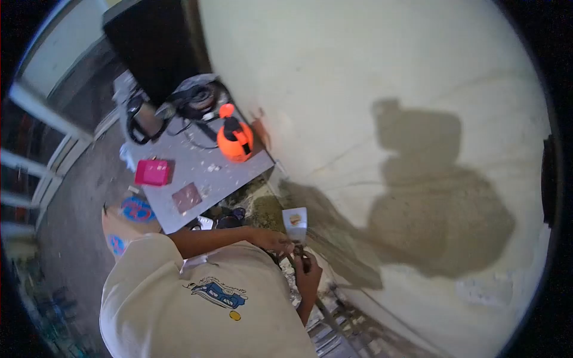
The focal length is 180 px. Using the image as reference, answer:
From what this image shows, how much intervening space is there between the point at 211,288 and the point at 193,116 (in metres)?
0.813

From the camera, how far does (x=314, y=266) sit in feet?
1.368

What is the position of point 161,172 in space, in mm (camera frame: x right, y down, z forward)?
(-530, -39, 724)

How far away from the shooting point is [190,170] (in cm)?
76.9

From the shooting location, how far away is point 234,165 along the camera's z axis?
0.797 metres

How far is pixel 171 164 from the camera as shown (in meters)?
0.737

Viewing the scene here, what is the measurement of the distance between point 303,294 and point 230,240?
0.232 metres

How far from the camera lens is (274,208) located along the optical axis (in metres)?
1.414

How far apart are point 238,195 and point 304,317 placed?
3.642 feet

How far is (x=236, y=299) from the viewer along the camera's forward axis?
199 millimetres

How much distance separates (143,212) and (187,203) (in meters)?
0.311

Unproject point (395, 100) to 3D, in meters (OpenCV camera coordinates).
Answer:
(0.149, -0.100, 0.177)

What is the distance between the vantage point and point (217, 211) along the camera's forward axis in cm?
128.3

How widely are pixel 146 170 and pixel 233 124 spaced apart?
560 mm

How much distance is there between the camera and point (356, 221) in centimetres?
45.0

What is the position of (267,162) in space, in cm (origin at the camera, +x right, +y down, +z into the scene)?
(-4.1, -8.4, 82.6)

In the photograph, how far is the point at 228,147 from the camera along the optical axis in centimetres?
65.4
